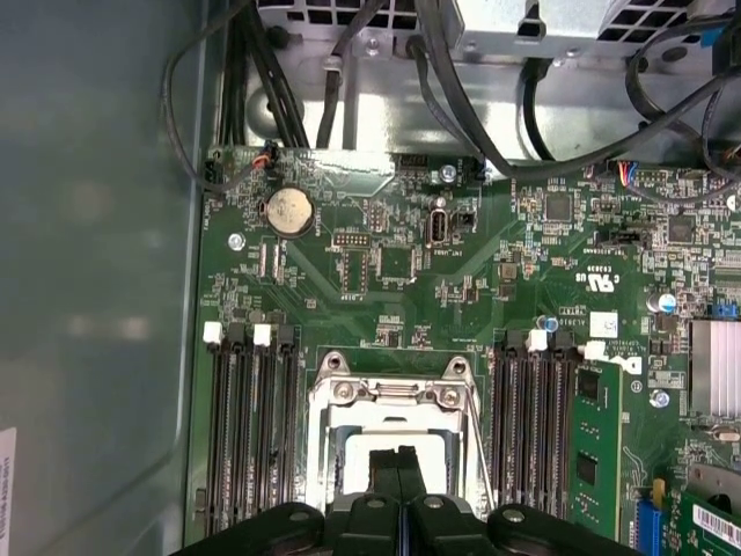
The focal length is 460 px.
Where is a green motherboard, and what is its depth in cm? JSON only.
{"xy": [400, 266], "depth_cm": 20.8}
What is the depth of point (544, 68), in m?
0.22
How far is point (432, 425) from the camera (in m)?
0.20
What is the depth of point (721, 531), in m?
0.17
